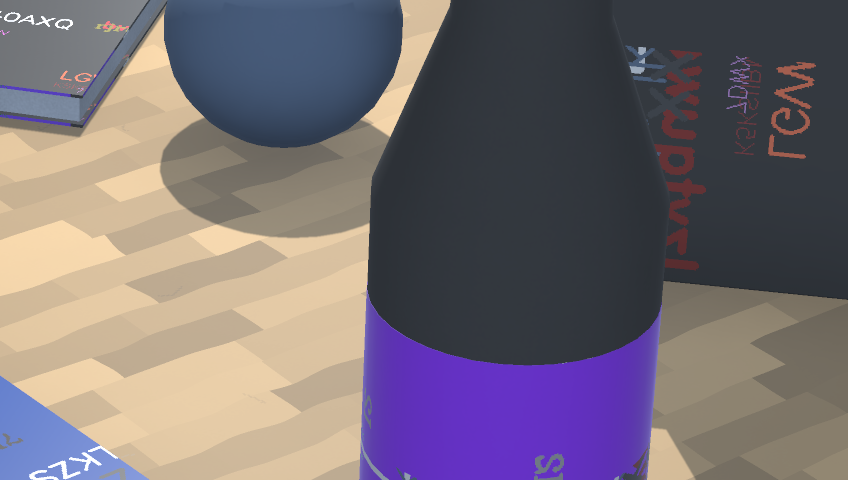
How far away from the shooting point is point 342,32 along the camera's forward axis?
973mm

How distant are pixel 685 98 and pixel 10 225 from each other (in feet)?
0.63

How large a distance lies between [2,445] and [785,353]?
21.3cm

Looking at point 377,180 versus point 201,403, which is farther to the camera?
point 201,403

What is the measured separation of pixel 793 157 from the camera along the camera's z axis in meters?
0.93

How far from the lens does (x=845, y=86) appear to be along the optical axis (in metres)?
0.92

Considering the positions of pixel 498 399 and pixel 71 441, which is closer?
pixel 498 399

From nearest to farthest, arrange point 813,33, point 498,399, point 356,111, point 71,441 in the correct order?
point 498,399
point 71,441
point 813,33
point 356,111

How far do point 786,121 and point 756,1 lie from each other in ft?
0.12

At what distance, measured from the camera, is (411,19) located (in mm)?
1094

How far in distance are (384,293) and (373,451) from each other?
1.49 inches

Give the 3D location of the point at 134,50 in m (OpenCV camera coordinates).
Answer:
(-0.089, -0.058, 1.065)

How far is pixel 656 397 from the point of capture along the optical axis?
89.6cm

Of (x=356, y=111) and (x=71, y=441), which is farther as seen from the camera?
(x=356, y=111)

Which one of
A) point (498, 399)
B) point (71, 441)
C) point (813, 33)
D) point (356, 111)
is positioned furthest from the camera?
point (356, 111)

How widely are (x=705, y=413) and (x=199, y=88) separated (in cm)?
18.8

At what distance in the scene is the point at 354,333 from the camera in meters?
0.92

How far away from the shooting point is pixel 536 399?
68.4cm

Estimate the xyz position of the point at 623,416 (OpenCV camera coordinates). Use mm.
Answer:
(40, 35, 697)

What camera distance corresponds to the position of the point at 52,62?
1032 mm

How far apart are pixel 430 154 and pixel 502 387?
0.05m

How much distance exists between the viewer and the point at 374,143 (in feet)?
3.34

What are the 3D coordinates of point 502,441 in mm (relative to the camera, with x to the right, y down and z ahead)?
(16, 40, 688)
